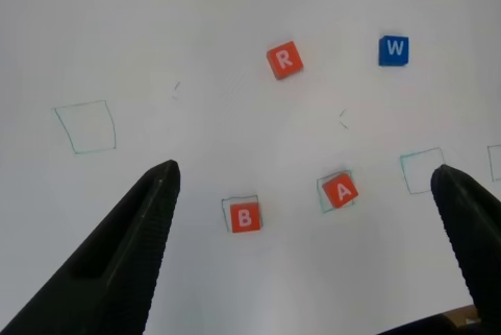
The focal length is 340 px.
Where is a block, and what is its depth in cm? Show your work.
Location: (284, 58)
Endpoints: (270, 66), (298, 54)
Size in pixels = √((298 − 270)² + (66 − 54)²) = 30 px
True size ≈ 3.2 cm
Depth = focal length × true size ÷ size in pixels = 340 × 3.2 ÷ 30 = 36.3 cm
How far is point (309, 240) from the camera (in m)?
0.393
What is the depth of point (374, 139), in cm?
39.8
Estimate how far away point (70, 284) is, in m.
0.074
